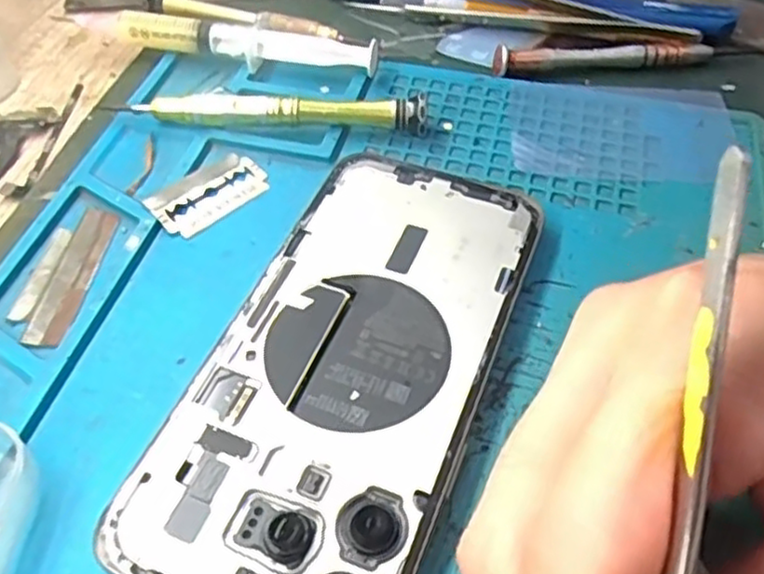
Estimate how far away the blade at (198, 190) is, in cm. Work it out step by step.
Edges: (160, 224), (258, 165)
Real size across the view ~ 4.1 cm
Size in the image = sqrt((258 - 160)**2 + (224 - 165)**2) = 114 px
Focal length ~ 710 px
Distance from the camera = focal length * real size / size in the image = 710 * 4.1 / 114 = 25.5 cm
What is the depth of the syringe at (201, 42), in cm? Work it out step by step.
Edges: (75, 23), (378, 60)
Real size across the view ~ 12.8 cm
Size in the image = sqrt((378 - 75)**2 + (60 - 23)**2) = 305 px
Distance from the camera = focal length * real size / size in the image = 710 * 12.8 / 305 = 29.8 cm
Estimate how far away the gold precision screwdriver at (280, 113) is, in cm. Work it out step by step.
Edges: (133, 111), (426, 113)
Real size across the view ~ 11.2 cm
Size in the image = sqrt((426 - 133)**2 + (113 - 111)**2) = 293 px
Distance from the camera = focal length * real size / size in the image = 710 * 11.2 / 293 = 27.1 cm
